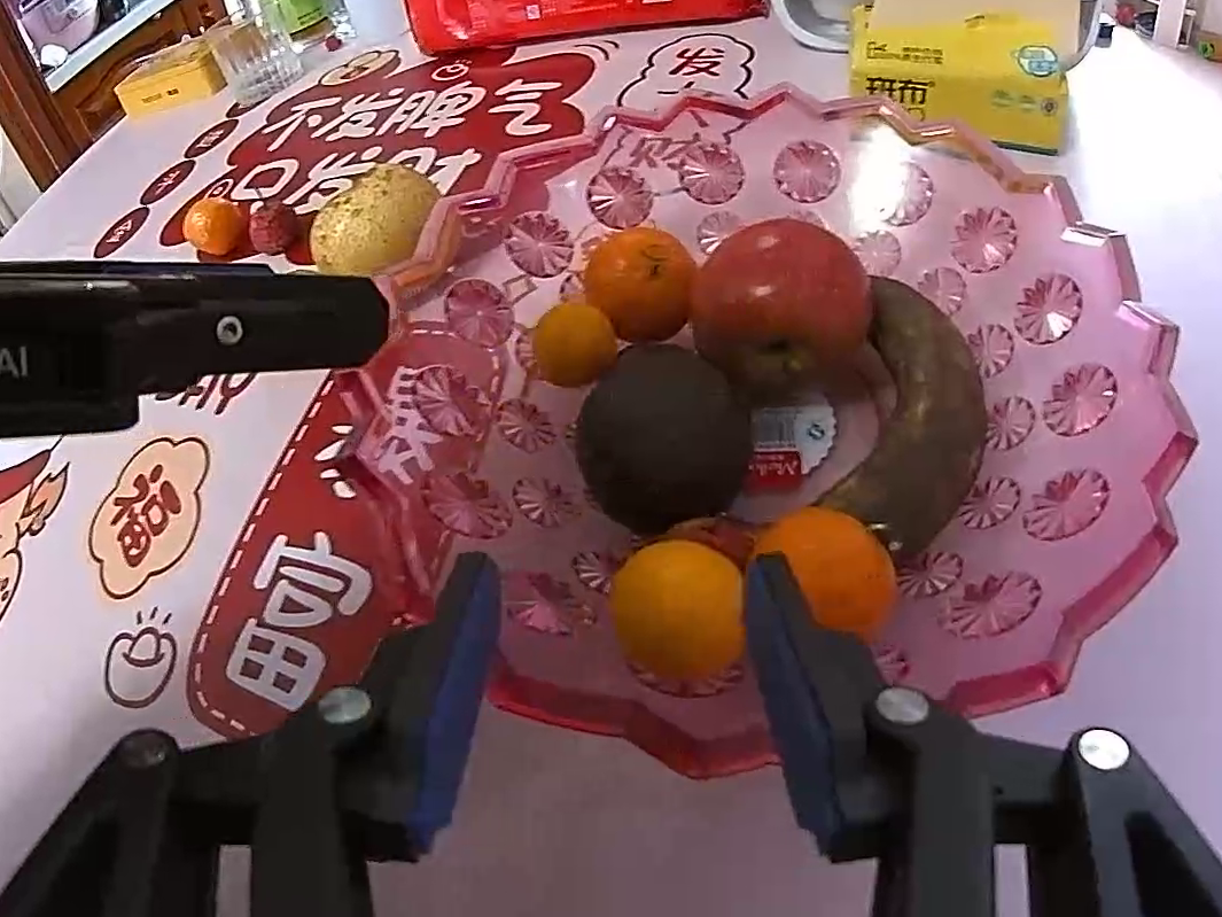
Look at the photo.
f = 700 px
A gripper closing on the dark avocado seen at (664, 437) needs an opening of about 6 centimeters.
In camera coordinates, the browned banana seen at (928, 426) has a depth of 20 centimeters.
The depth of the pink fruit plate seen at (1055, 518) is 18 centimeters.
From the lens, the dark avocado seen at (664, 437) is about 20 centimeters away.
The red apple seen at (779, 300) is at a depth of 23 centimeters.
